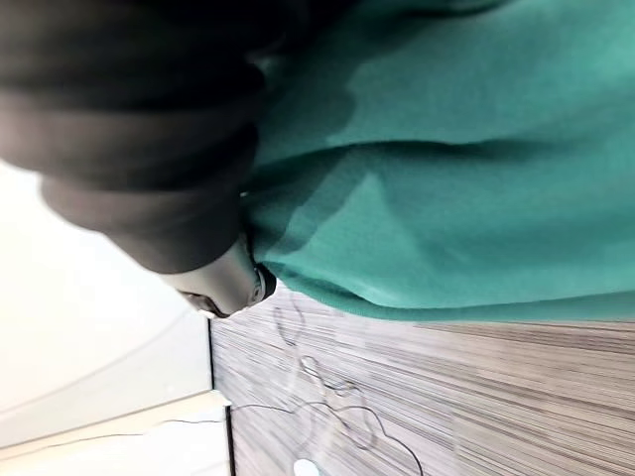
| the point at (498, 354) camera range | 580 mm |
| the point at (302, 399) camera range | 1150 mm |
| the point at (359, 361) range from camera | 896 mm |
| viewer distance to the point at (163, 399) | 1848 mm |
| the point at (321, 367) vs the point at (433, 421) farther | the point at (321, 367) |
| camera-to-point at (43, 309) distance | 1644 mm |
